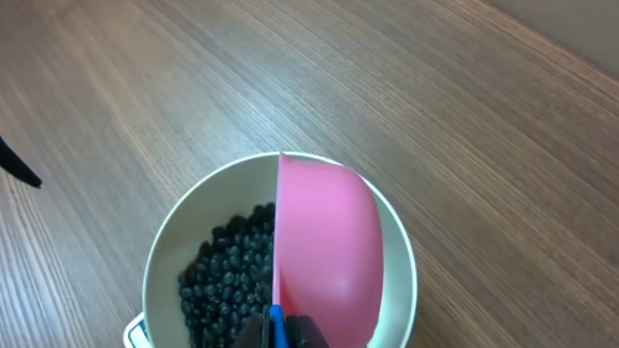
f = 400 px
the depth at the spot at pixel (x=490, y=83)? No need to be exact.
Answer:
It's roughly 39 cm from the lens.
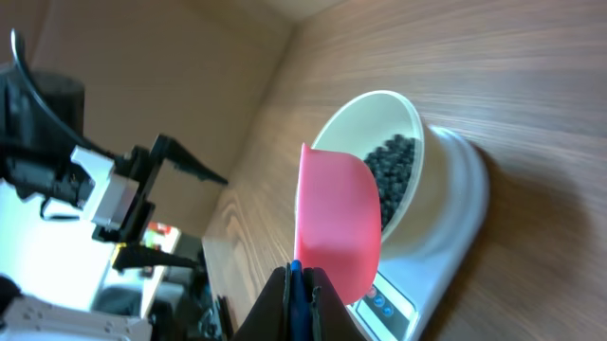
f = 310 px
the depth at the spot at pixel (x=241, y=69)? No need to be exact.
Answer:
It's roughly 96 cm from the lens.
